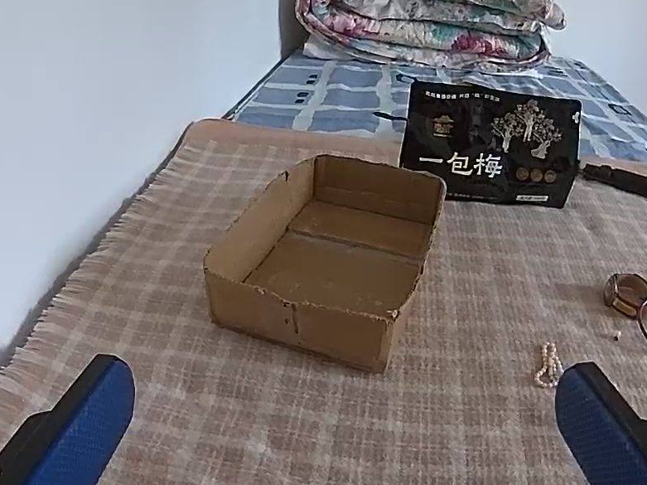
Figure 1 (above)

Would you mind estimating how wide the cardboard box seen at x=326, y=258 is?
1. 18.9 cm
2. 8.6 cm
1. 18.9 cm

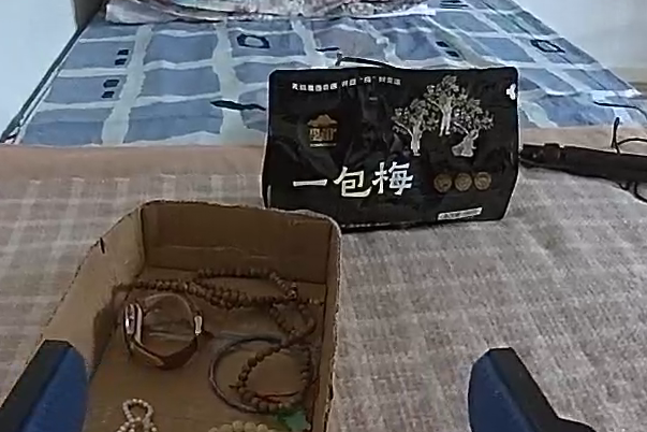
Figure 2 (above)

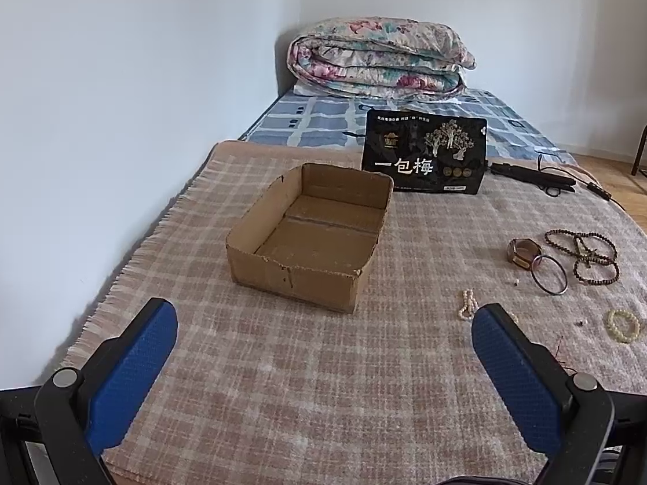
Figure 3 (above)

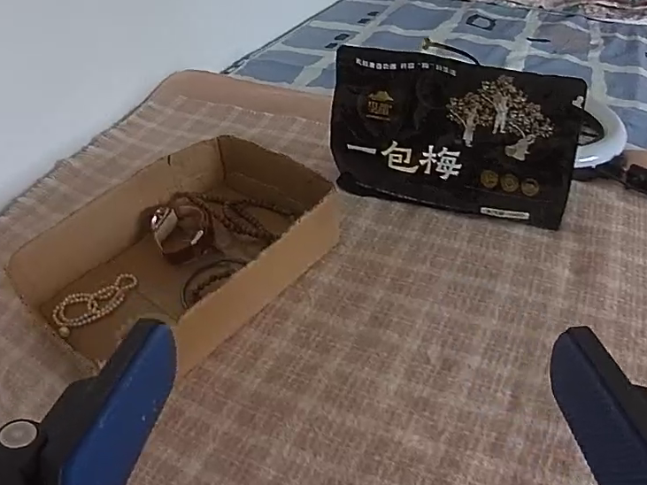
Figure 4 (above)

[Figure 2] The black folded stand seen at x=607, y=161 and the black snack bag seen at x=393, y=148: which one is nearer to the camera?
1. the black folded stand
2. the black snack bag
2. the black snack bag

